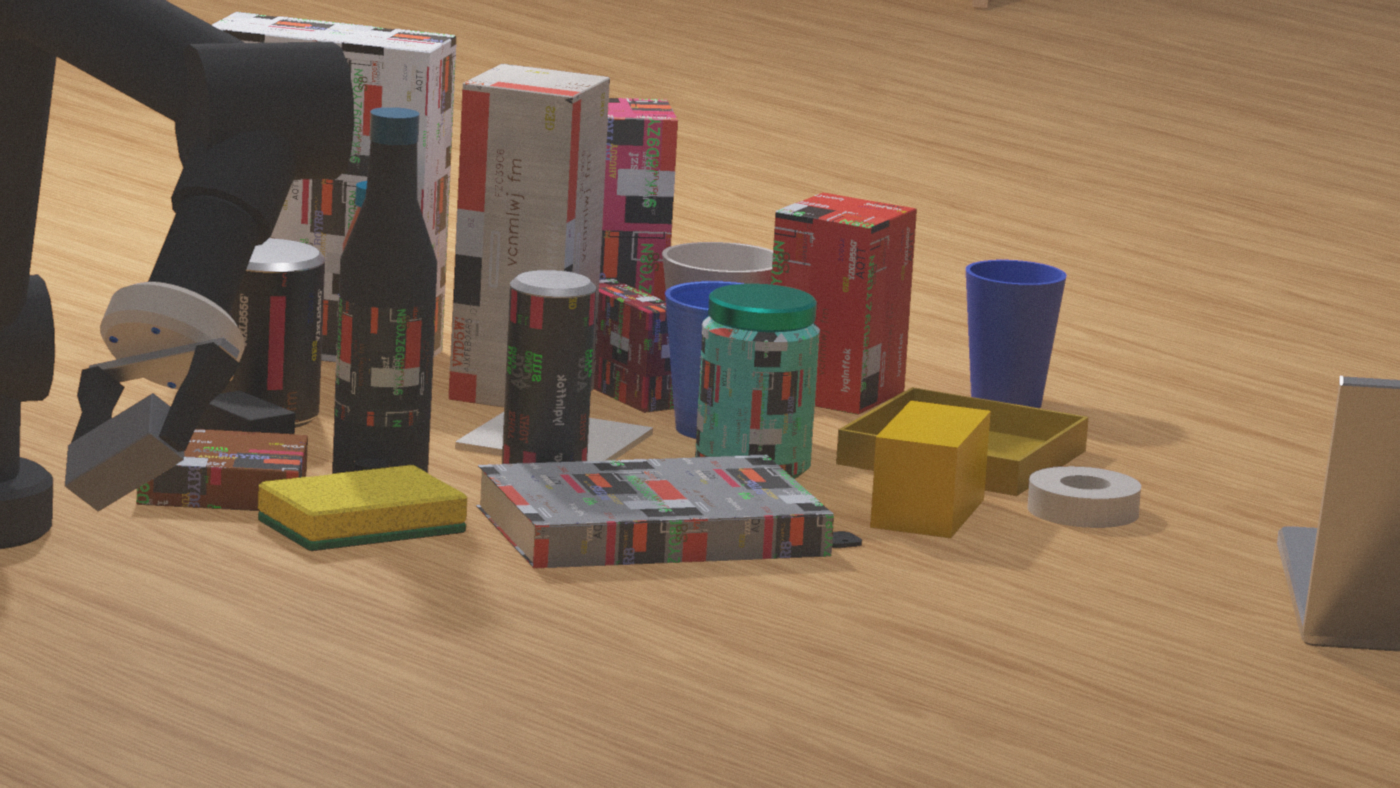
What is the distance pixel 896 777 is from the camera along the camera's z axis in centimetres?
274.7

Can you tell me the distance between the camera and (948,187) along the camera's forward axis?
4.108 metres

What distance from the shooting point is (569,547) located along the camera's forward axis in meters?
3.072

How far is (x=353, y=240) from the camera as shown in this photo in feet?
10.459

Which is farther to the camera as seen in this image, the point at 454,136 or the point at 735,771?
the point at 454,136

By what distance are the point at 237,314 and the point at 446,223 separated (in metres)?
0.248

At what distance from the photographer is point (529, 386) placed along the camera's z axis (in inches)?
125.58

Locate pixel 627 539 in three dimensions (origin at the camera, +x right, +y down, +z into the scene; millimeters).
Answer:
(-43, 86, 3082)

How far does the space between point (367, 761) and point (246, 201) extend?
306mm

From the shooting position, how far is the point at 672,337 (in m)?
3.352

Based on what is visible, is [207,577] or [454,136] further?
[454,136]

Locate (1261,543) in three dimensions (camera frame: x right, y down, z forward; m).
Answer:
(0.346, 0.092, 3.204)

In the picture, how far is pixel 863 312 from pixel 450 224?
0.562 metres

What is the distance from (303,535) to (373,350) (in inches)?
6.24

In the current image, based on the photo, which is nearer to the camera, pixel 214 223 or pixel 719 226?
pixel 214 223

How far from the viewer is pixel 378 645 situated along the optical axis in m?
2.913

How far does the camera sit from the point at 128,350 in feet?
9.046
